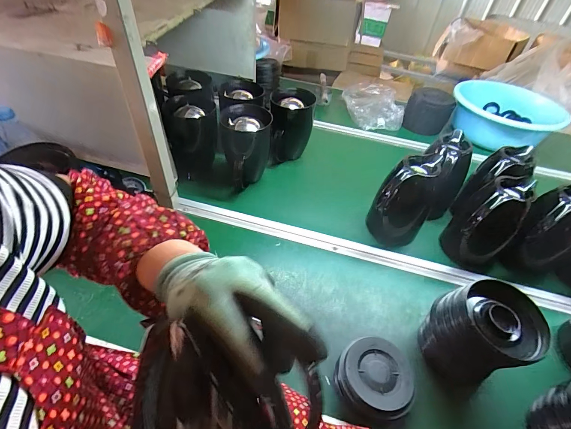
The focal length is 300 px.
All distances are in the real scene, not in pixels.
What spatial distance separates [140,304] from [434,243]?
26.59 inches

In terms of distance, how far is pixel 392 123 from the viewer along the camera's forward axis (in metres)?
1.124

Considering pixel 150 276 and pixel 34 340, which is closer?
pixel 34 340

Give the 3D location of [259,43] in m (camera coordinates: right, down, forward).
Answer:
(-0.108, -0.712, 1.251)

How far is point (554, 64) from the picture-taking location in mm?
1529

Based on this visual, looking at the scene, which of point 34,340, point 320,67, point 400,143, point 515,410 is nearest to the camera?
point 34,340

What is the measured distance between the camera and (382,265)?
2.272 feet

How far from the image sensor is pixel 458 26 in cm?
226.3

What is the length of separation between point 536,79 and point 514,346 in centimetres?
177.0

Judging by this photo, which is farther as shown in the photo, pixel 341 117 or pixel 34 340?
pixel 341 117

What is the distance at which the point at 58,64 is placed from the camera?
57.8cm

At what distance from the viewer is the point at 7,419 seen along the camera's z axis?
0.199m

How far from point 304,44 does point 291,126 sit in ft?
3.308

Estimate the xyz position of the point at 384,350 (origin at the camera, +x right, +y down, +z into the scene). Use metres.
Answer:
(0.170, 0.233, 0.512)

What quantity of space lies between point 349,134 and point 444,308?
74.5 cm

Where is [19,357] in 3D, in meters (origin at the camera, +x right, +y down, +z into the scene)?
(-0.190, 0.102, 0.213)

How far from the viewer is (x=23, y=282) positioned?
246 millimetres

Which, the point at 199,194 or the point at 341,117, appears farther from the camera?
the point at 341,117

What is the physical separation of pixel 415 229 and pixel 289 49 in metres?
1.334

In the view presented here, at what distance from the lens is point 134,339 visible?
1.873 feet

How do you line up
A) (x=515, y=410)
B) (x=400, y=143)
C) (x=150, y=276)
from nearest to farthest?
(x=150, y=276) → (x=515, y=410) → (x=400, y=143)

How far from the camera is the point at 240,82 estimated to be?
2.896 feet
